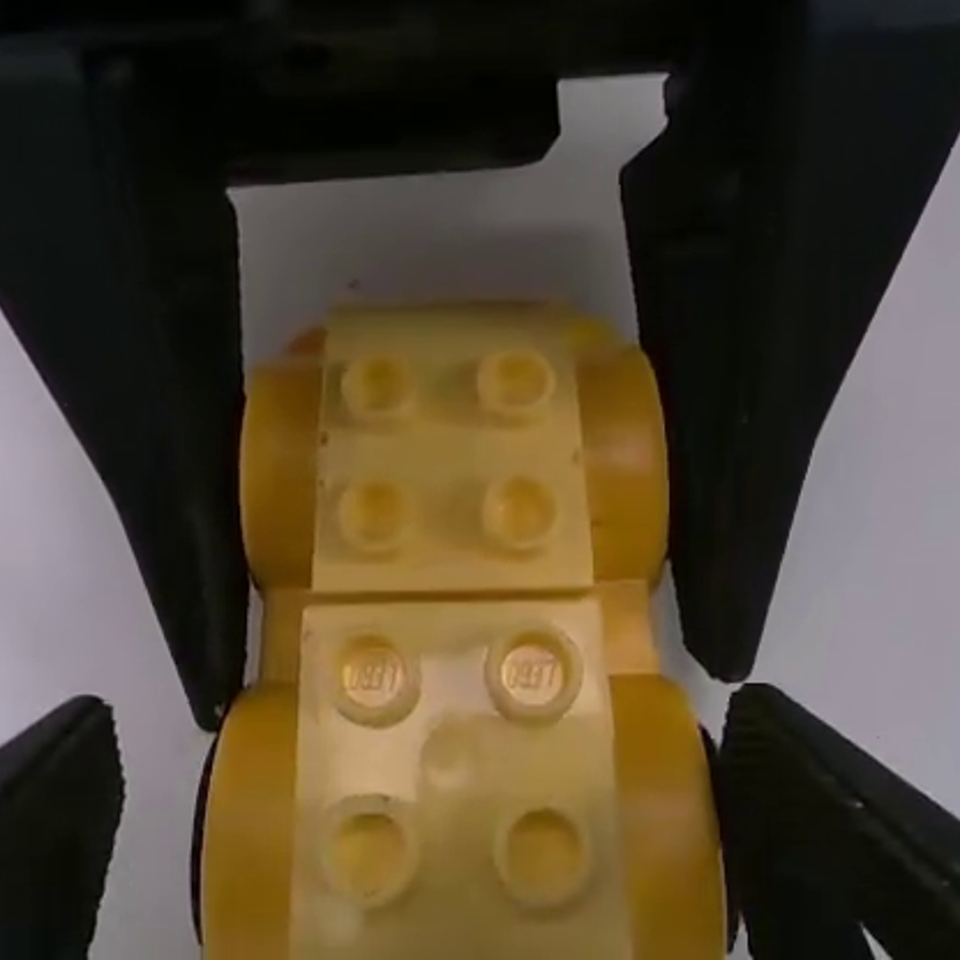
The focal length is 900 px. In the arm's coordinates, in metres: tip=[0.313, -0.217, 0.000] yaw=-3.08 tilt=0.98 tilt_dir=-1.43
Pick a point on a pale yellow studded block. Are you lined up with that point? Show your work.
Pale yellow studded block: at (451, 481)
Where the gripper would land if it went straight down: (421, 741)
Offset right in the image: about 0.004 m
Offset up in the image: about 0.028 m
Image right, in the arm's axes = (cos(yaw), sin(yaw)) = (cos(-3.08), sin(-3.08)) = (-0.998, -0.062)
Image up, in the arm's axes = (-sin(yaw), cos(yaw)) = (0.062, -0.998)
Move = offset right * image right + offset up * image up = 0.004 * (-0.998, -0.062) + 0.028 * (0.062, -0.998) = (-0.002, -0.028) m
Goal = tip + move = (0.313, -0.217) + (-0.002, -0.028) = (0.311, -0.245) m
Distance to move = sqrt((-0.002)^2 + (-0.028)^2) = 0.028 m
Lined up (within 0.02 m)? 0.028 >= 0.02, so no
